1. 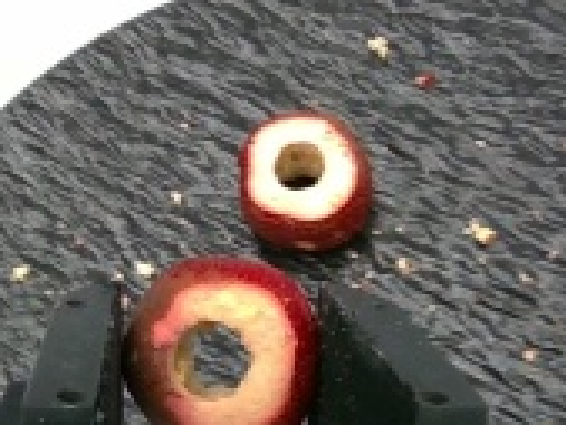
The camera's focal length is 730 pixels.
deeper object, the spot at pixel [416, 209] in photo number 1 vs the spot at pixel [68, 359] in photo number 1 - The spot at pixel [416, 209] in photo number 1
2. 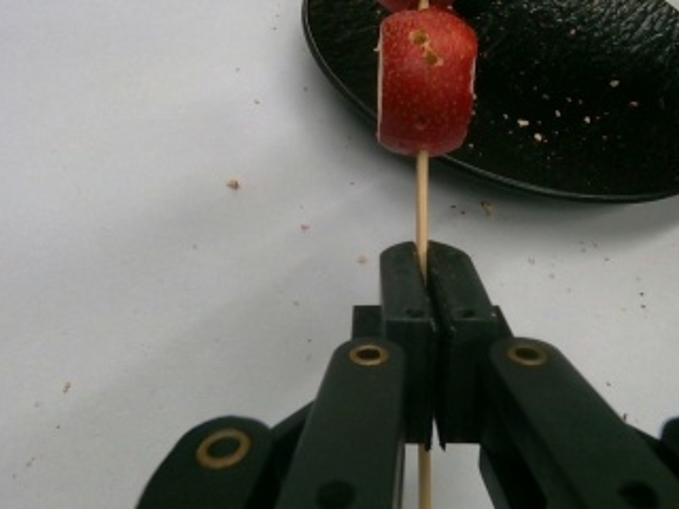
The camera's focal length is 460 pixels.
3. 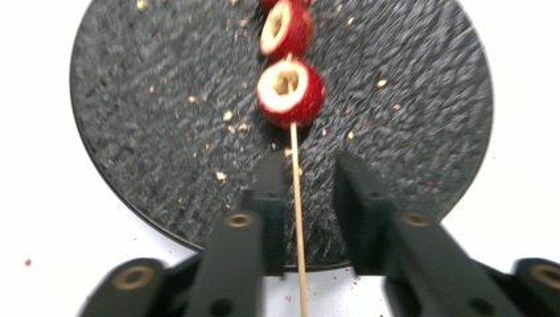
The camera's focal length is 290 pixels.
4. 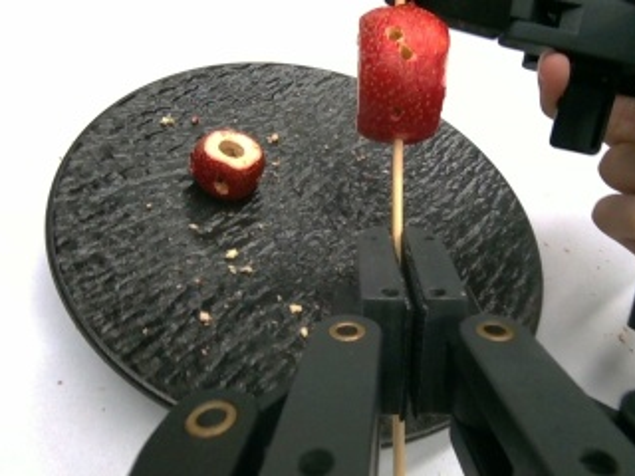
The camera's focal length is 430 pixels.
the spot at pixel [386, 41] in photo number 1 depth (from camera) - 186 mm
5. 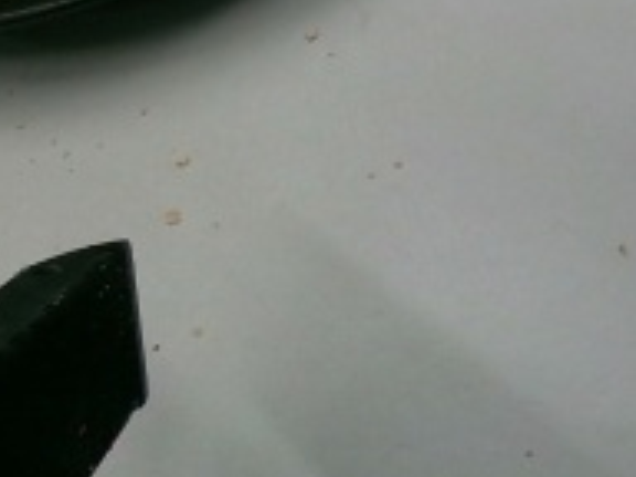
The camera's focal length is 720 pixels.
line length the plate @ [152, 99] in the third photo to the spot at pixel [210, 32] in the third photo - 51 mm
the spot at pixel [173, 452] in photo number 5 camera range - 120 mm
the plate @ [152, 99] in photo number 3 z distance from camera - 137 mm
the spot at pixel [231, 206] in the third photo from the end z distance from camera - 122 mm
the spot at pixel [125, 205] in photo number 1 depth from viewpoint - 184 mm
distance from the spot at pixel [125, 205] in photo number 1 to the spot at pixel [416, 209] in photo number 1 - 70 mm
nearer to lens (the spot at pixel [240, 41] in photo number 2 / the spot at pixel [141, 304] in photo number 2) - The spot at pixel [141, 304] in photo number 2
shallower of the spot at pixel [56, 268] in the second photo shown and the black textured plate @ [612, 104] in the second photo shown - The spot at pixel [56, 268] in the second photo shown
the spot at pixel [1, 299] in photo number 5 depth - 79 mm
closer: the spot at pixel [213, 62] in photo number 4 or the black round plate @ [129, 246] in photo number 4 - The black round plate @ [129, 246] in photo number 4
